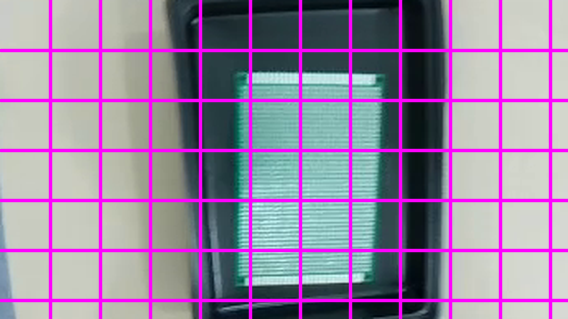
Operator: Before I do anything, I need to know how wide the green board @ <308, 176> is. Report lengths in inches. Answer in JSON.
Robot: {"result_in": 3.2}
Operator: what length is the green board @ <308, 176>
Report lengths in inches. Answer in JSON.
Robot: {"result_in": 4.7}
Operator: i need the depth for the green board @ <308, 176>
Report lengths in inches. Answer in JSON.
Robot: {"result_in": 12.7}
